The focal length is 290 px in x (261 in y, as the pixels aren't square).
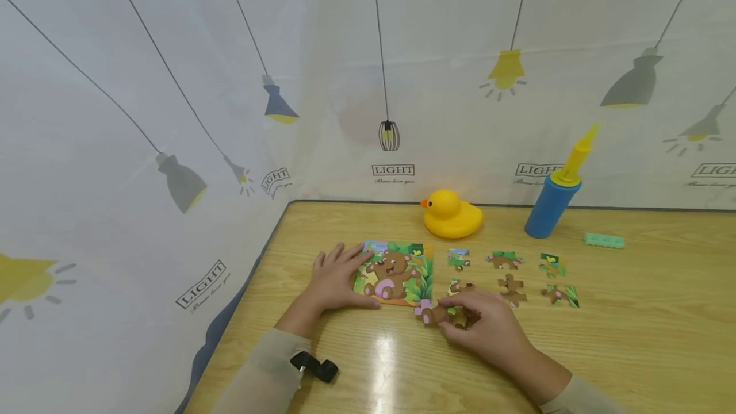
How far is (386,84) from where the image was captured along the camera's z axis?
1.613 ft

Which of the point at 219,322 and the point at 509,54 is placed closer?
the point at 509,54

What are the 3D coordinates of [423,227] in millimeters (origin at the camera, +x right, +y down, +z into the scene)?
(123, 49, 626)

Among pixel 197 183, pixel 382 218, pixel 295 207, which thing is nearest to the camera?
pixel 197 183

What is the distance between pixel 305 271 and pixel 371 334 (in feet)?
0.64

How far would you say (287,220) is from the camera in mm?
717

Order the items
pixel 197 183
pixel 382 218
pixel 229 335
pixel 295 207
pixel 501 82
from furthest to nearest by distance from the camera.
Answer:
1. pixel 295 207
2. pixel 382 218
3. pixel 229 335
4. pixel 501 82
5. pixel 197 183

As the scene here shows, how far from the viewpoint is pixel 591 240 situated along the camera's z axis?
549 mm

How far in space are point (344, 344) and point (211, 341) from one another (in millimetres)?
236

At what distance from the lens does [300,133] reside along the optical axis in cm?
58.5

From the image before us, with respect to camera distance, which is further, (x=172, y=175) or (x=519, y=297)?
(x=519, y=297)

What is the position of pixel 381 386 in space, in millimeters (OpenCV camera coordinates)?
(21, 299, 432)

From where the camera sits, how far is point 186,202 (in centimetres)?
39.6

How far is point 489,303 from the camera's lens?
422 millimetres

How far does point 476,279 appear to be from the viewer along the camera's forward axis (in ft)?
1.76

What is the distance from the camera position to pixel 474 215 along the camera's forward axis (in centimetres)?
59.4

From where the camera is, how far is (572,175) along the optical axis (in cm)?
46.3

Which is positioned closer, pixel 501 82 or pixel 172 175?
pixel 172 175

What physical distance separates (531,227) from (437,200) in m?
0.19

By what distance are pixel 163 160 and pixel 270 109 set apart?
0.788 ft

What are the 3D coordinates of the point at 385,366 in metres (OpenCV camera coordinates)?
(0.029, 0.275, 0.449)

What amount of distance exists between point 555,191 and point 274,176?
56.7 centimetres

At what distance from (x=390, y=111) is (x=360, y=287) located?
0.37 metres
